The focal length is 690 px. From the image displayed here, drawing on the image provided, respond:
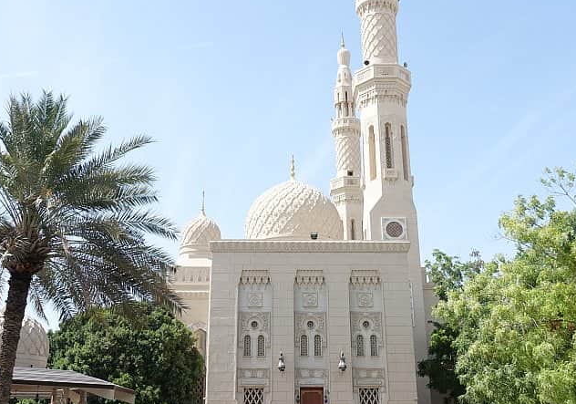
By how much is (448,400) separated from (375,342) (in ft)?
18.0

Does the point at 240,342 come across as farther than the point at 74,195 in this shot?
Yes

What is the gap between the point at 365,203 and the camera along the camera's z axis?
109 feet

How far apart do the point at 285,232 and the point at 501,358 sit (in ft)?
41.3

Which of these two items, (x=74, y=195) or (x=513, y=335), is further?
(x=513, y=335)

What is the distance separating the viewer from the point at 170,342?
28.1 meters

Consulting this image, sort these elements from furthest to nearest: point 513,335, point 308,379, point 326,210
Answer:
1. point 326,210
2. point 308,379
3. point 513,335

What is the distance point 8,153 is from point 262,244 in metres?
14.2

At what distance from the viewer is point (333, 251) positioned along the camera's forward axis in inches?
1083

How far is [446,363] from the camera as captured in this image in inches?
1097

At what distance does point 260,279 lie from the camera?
1073 inches

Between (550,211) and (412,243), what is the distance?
595 inches

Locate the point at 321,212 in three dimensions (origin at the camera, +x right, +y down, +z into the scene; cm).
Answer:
(155, 46, 3248)

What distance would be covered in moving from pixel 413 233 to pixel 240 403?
36.9 feet

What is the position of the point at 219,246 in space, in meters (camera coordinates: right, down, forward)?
(-2.73, 1.76, 27.54)

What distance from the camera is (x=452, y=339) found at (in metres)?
27.6

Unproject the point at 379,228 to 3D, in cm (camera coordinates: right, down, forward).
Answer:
(416, 119, 3162)

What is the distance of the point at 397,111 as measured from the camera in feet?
109

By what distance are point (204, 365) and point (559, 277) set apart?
20.1 metres

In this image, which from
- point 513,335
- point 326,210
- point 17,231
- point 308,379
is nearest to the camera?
point 17,231

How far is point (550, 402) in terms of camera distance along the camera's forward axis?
17.5 m

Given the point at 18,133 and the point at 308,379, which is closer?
the point at 18,133

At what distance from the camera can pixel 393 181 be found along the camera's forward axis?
32.1 m
